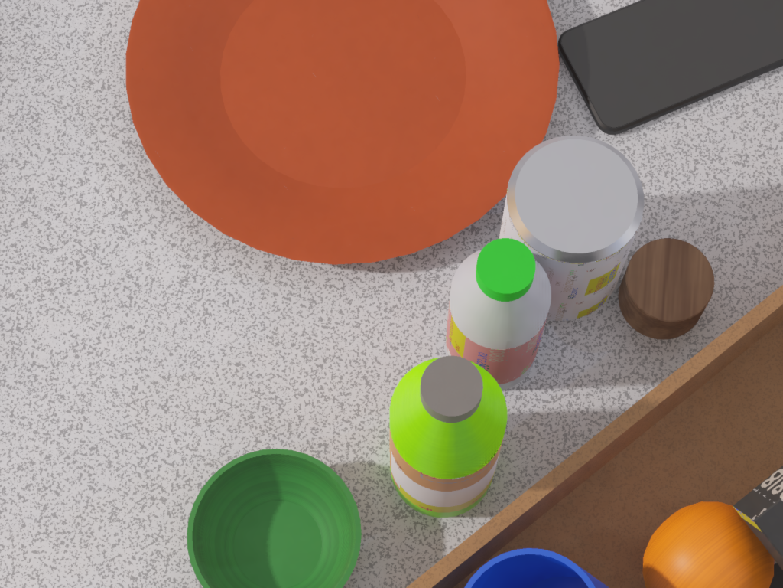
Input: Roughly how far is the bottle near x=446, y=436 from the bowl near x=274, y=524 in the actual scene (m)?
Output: 0.170
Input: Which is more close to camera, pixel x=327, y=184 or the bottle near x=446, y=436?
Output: bottle near x=446, y=436
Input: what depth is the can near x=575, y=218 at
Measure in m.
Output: 0.899
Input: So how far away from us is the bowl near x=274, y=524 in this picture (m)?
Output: 0.954
